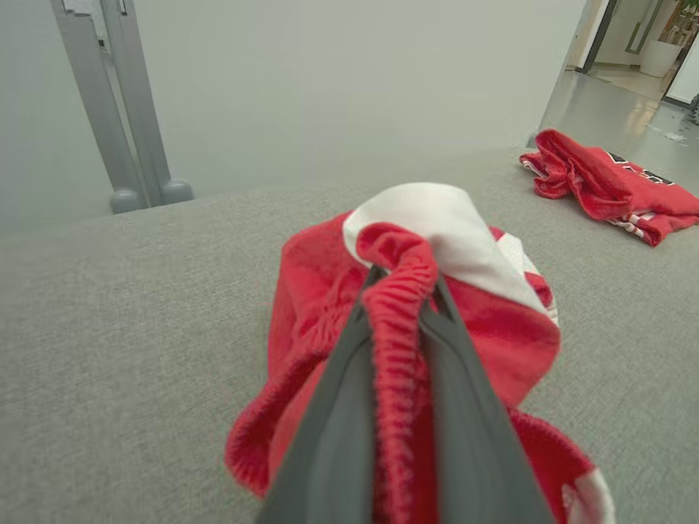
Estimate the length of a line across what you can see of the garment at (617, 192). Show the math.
Actual span ≈ 20.0 cm
Endpoints: (530, 153), (690, 226)
Span in pixels = √((690 − 530)² + (226 − 153)²) = 176 px
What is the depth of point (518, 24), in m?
0.774
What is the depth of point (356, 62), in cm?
61.4
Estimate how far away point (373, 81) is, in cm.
65.3
